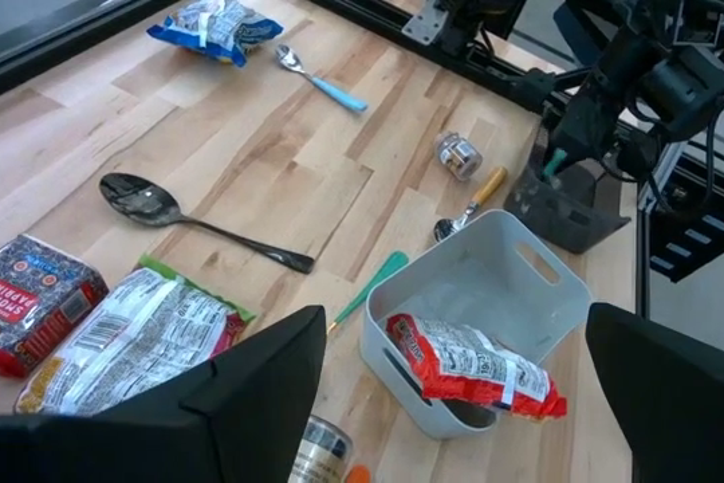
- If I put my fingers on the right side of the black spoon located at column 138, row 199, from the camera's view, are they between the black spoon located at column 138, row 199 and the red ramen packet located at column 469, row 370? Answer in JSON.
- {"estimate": "yes"}
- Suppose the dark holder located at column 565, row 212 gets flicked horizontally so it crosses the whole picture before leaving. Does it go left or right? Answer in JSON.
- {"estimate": "left"}
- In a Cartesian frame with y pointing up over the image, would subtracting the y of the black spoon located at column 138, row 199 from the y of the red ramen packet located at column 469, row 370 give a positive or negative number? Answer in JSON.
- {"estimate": "negative"}
